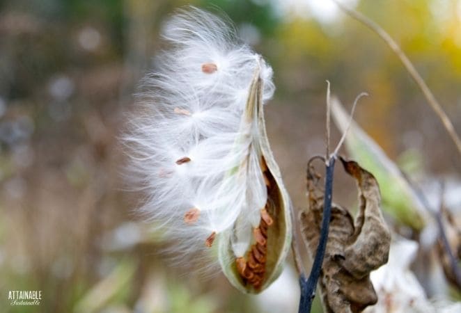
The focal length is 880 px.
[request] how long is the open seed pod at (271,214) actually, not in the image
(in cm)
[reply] 10 cm
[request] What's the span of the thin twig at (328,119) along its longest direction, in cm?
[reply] 3 cm
